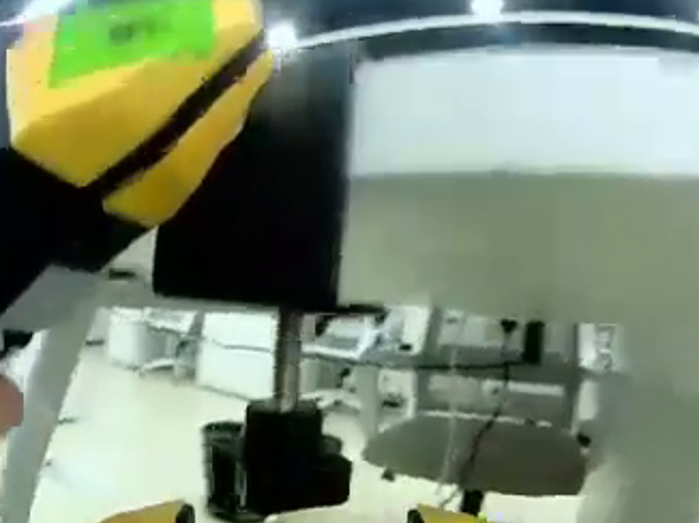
Prompt: From the camera, how far is the spot at <395, 108>?
Response: 84 mm.

Prompt: Need depth of the spot at <571, 395> from the camera.
Response: 1130 mm.

Prompt: What's the depth of the spot at <335, 110> in this frame?
Response: 85 mm.

Prompt: How far does the spot at <601, 200> lie from the point of view of this shot?
Response: 82 mm.

Prompt: The spot at <335, 110> and the spot at <262, 378>: distance?
Response: 3004 mm.

Prompt: Which is the far one, the spot at <243, 213> or the spot at <262, 378>?
Response: The spot at <262, 378>.

Prompt: camera to the spot at <459, 97> distance pls
Response: 79 mm.

